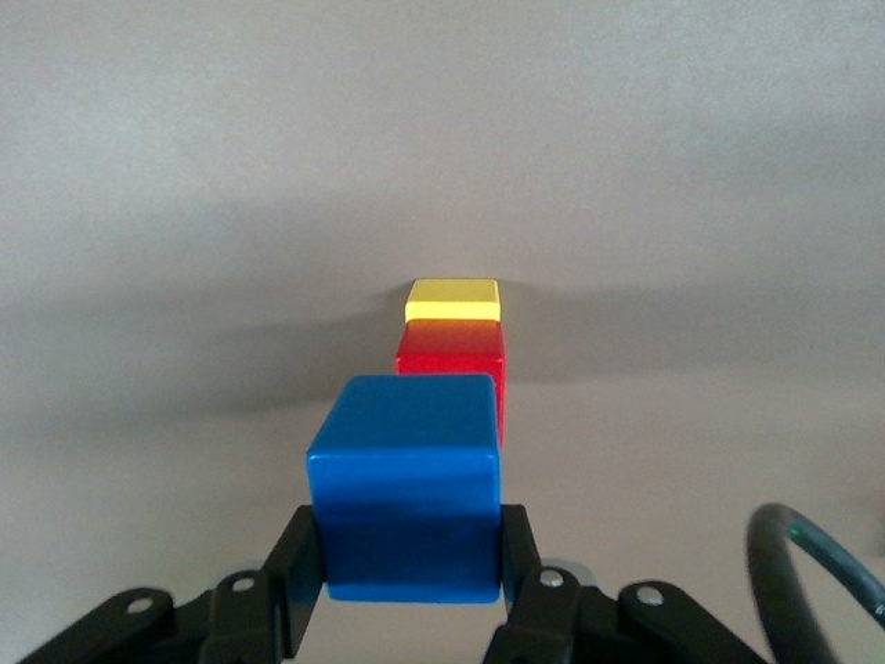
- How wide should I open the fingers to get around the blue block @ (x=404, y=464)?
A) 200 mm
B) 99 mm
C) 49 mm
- C
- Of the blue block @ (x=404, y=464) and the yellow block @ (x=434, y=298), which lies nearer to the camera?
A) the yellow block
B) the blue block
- B
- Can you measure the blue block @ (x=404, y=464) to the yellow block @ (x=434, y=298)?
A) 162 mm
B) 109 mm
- A
